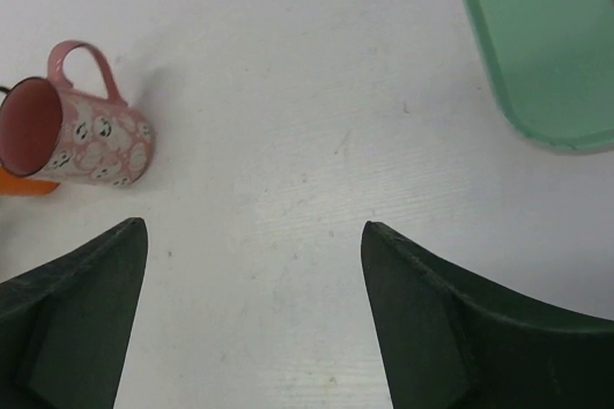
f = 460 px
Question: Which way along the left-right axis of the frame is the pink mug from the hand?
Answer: Left.

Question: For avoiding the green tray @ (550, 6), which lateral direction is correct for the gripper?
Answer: Left.

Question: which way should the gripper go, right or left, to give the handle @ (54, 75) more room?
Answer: Right.

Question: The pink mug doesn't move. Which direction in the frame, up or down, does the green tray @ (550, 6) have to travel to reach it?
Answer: Down.

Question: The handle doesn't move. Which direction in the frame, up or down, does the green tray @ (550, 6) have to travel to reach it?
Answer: Down.

